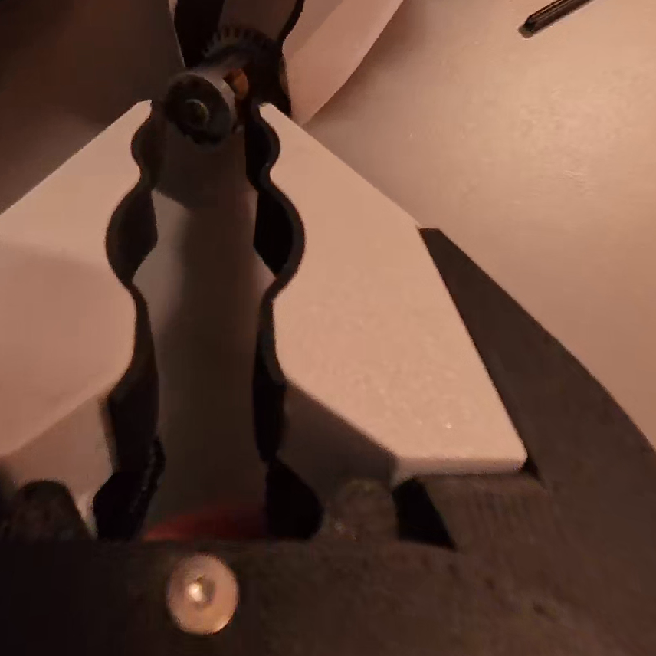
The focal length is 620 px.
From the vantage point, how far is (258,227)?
11.1 centimetres

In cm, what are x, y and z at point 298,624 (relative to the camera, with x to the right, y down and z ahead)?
(-0.3, 2.2, 5.6)

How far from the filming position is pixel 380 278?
0.291ft

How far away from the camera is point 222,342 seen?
155 millimetres

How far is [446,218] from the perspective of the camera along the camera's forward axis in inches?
6.39

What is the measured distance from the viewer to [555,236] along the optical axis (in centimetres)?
16.4

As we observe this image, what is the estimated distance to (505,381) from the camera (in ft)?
0.264

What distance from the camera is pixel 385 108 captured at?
163 mm

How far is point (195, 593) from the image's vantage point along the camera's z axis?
5.8 centimetres

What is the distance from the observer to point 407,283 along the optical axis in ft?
0.292
